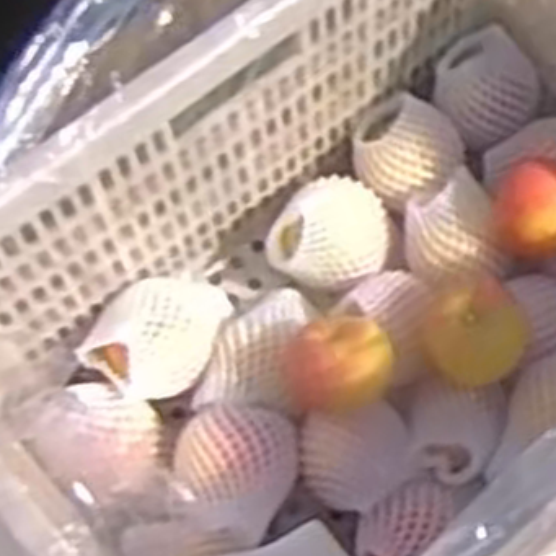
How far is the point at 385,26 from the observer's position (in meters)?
0.875

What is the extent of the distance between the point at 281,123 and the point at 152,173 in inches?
4.42

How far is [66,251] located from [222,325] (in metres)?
0.149

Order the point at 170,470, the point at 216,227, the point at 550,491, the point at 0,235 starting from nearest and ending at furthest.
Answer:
the point at 550,491 < the point at 0,235 < the point at 170,470 < the point at 216,227

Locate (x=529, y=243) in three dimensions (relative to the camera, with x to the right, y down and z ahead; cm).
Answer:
(17.8, -2.4, 87.6)

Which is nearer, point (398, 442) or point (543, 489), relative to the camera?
point (543, 489)

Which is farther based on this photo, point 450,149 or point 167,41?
point 450,149

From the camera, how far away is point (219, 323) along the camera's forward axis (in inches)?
36.16

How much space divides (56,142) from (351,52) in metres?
0.242

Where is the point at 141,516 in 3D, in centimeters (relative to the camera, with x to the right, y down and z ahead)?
(-9.2, 16.2, 85.4)

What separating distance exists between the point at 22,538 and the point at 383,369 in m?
0.285

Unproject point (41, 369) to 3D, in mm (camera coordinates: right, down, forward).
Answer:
(-168, 65, 906)

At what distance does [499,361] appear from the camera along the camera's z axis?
0.838 meters

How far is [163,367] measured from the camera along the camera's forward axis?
0.889 metres

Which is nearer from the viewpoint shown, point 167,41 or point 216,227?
point 167,41

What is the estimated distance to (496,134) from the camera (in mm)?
971

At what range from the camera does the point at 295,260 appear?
921mm

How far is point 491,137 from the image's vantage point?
97.1cm

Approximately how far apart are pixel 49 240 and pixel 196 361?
0.161 meters

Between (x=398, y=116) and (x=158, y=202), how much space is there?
0.212 m

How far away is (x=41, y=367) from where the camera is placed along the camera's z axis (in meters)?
0.906

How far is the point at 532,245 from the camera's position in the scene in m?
0.876

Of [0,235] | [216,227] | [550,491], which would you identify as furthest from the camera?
[216,227]
